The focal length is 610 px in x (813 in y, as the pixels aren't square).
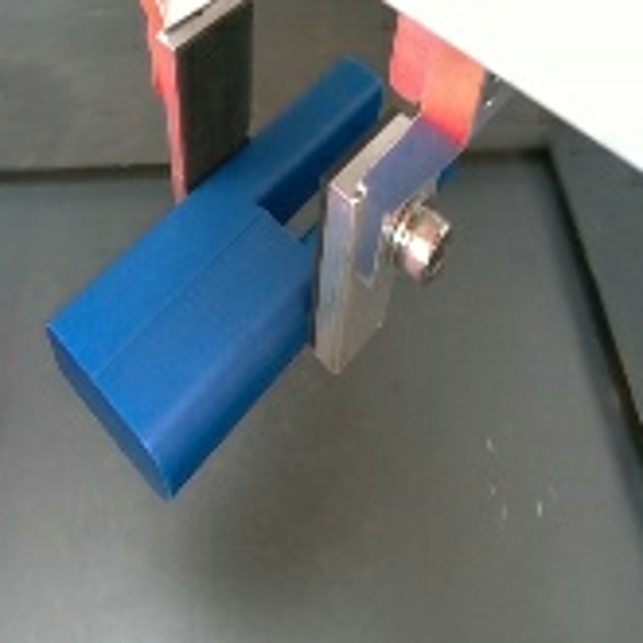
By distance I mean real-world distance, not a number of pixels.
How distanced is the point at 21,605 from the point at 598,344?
0.23m

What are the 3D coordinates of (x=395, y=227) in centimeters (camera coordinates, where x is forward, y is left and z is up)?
(11.6, -1.3, 1.3)

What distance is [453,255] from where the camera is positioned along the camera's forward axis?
0.28 m

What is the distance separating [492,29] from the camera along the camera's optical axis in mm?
72

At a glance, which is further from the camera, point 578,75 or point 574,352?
point 574,352

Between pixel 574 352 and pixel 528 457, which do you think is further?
pixel 574 352

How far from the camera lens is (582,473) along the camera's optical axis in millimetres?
236

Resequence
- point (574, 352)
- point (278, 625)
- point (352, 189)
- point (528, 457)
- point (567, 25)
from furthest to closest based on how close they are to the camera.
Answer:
point (574, 352) → point (528, 457) → point (278, 625) → point (352, 189) → point (567, 25)

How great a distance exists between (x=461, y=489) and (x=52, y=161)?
207 mm

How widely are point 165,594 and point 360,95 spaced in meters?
0.14

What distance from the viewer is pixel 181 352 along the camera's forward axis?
11.9 centimetres

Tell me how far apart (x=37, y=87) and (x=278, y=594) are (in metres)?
0.20

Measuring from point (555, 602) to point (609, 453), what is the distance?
53mm

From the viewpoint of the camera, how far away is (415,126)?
0.368 ft

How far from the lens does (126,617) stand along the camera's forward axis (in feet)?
0.64

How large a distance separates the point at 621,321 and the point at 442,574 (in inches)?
4.23

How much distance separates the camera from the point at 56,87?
0.27 metres

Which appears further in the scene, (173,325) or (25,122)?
(25,122)

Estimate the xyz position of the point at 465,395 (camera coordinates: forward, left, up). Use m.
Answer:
(0.247, -0.056, -0.022)

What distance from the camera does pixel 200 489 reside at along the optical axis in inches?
8.56

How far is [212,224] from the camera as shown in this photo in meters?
0.14

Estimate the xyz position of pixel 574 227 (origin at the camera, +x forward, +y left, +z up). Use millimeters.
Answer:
(281, -109, 30)

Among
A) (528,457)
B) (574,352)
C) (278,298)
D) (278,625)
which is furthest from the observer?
(574,352)
